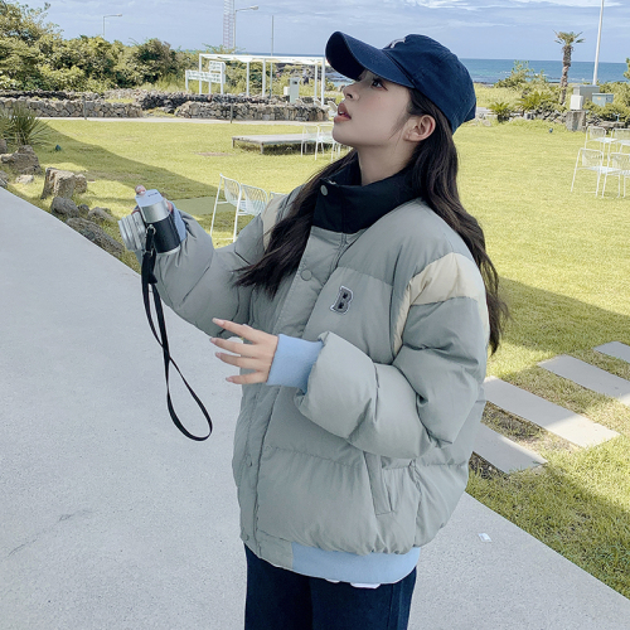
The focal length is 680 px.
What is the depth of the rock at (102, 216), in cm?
711.3
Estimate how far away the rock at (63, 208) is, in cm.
703.9
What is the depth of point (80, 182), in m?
8.930
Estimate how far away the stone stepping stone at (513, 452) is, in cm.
305.9
